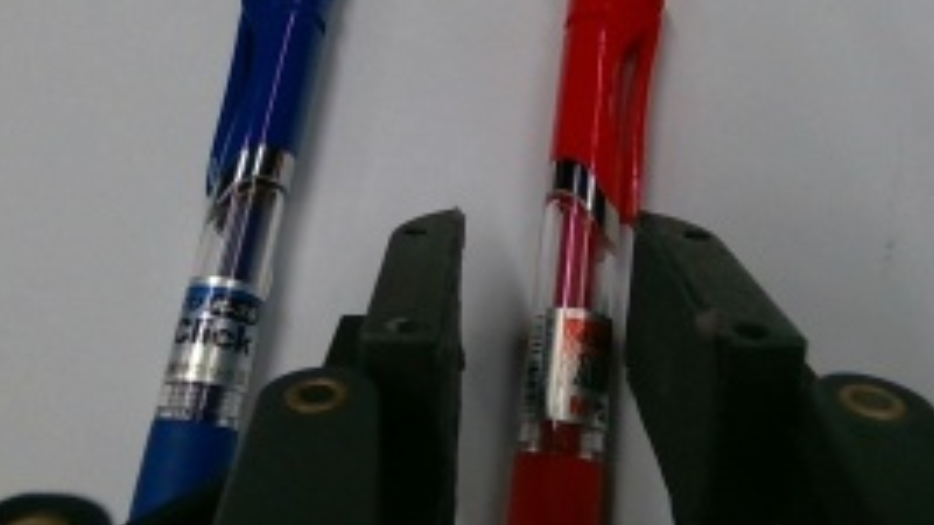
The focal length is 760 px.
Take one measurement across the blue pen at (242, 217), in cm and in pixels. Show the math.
True size ≈ 1.1 cm
Edges: (207, 209), (278, 225)
Size in pixels = sqrt((278 - 207)^2 + (225 - 209)^2) = 73 px
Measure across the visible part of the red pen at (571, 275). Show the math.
True size ≈ 1.1 cm
Edges: (539, 272), (612, 280)
Size in pixels = sqrt((612 - 539)^2 + (280 - 272)^2) = 73 px
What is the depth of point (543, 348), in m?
0.104
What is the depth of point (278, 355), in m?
0.116
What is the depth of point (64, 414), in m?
0.116
